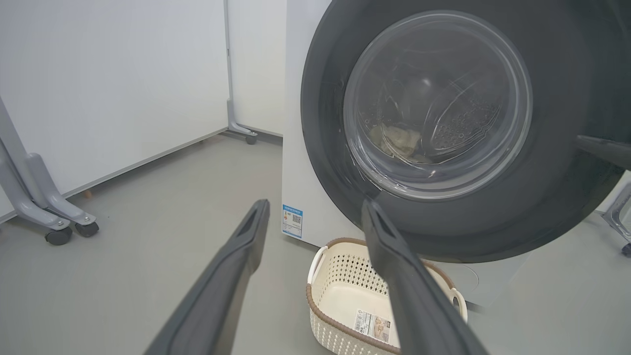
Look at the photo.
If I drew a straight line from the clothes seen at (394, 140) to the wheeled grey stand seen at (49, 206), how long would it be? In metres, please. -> 1.094
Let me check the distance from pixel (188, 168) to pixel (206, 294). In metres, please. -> 1.226
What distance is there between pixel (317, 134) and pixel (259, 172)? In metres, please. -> 0.699
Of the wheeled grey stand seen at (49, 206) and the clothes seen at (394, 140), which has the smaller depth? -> clothes
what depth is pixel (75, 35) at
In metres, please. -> 0.720
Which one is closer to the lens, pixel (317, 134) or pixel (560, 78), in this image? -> pixel (560, 78)
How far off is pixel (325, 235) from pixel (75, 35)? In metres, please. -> 1.004
